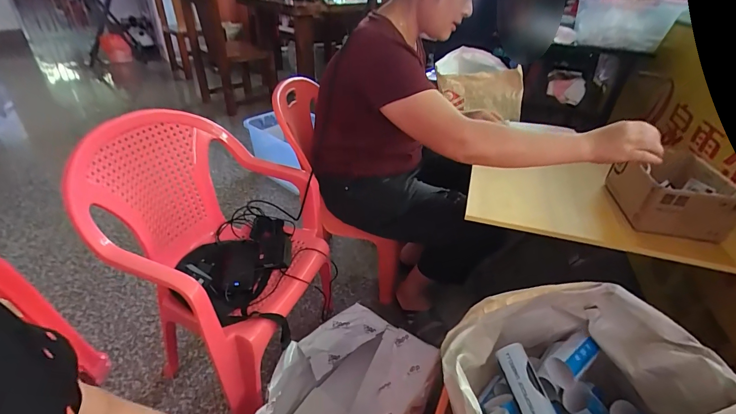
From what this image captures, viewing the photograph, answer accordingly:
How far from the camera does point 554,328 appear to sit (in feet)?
2.348

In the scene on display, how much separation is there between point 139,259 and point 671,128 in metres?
1.606

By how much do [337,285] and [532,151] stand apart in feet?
2.835

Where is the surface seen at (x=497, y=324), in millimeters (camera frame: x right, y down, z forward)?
(240, 219, 680)

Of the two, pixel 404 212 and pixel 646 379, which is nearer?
pixel 646 379

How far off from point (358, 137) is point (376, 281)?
2.150 feet

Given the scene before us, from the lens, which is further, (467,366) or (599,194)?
(599,194)

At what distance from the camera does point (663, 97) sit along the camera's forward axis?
138.4cm

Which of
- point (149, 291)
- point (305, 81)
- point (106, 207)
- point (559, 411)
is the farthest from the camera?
point (149, 291)

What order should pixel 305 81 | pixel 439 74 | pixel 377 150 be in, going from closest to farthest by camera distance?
pixel 377 150 < pixel 305 81 < pixel 439 74

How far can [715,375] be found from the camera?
0.479 meters

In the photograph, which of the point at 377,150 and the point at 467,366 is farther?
the point at 377,150

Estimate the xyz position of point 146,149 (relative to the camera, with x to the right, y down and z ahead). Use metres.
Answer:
(-0.516, -0.135, 0.839)

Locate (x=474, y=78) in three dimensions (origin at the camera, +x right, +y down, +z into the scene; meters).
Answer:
(0.415, -0.501, 1.409)

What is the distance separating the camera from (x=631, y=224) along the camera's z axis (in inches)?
29.28

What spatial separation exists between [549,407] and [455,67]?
1.436 m

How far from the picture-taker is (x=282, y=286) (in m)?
0.895

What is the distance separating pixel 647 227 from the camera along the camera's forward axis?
2.387 ft

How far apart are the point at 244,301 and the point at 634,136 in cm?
89.3

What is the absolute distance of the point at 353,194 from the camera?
1.057 meters

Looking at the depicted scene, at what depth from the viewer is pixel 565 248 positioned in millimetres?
917

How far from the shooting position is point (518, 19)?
174.1 centimetres

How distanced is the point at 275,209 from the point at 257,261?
308 millimetres
